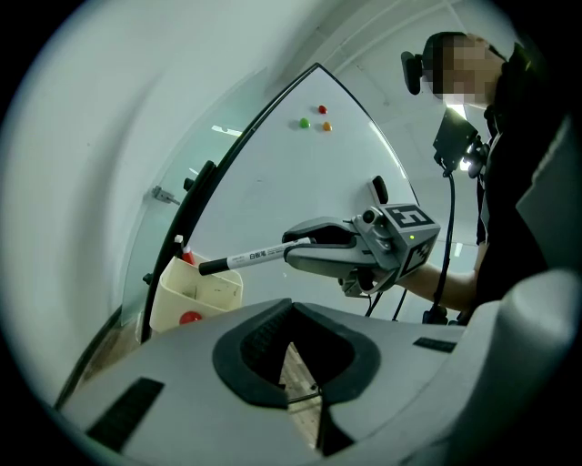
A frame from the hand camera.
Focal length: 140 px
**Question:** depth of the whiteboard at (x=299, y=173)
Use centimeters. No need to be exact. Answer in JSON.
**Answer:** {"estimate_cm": 31}

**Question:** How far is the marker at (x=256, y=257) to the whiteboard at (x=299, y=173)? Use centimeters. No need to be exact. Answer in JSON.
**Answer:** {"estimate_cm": 23}

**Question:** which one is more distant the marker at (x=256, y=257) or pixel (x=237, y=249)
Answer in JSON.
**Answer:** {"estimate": "pixel (x=237, y=249)"}

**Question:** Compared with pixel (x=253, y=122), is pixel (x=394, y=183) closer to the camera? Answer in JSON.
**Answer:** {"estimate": false}

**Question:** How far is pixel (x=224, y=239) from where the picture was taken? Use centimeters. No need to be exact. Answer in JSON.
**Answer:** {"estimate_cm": 25}

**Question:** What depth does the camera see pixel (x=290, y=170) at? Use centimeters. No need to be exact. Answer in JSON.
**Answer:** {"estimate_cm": 29}

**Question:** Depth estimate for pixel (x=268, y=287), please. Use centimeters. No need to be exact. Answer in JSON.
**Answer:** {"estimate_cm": 30}

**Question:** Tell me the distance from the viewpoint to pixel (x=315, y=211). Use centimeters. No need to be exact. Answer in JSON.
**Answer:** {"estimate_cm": 33}

